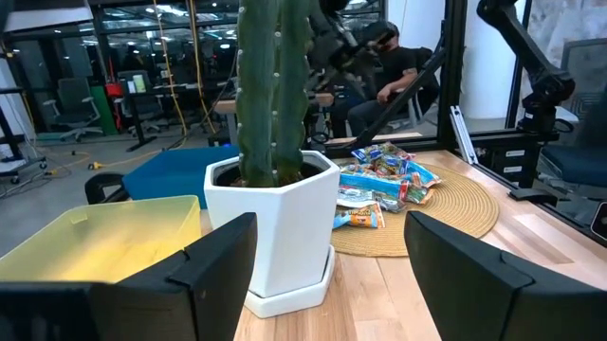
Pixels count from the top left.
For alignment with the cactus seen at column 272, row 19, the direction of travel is left.
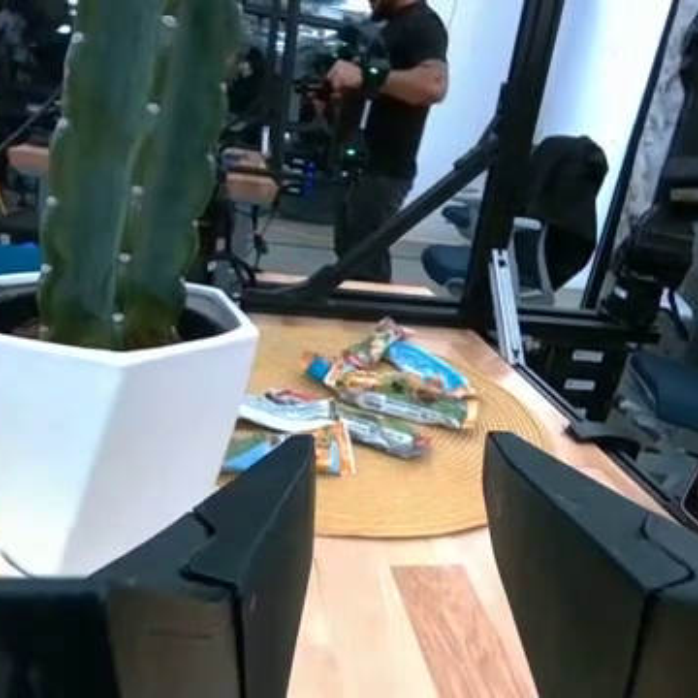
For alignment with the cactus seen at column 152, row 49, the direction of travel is left.
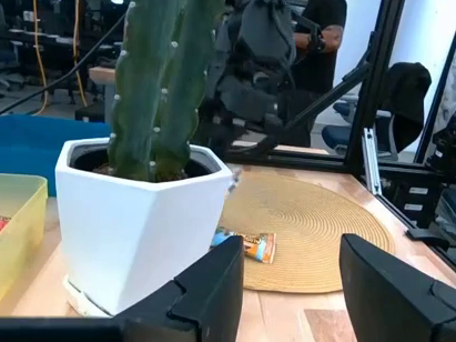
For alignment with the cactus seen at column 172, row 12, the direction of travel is left.
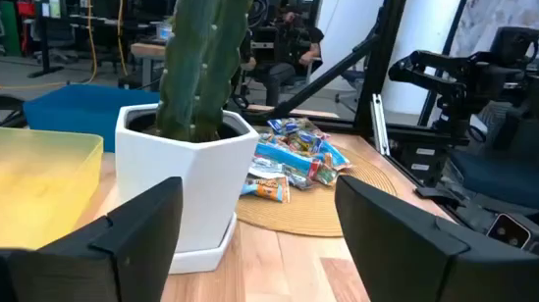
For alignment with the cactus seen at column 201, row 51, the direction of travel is left.
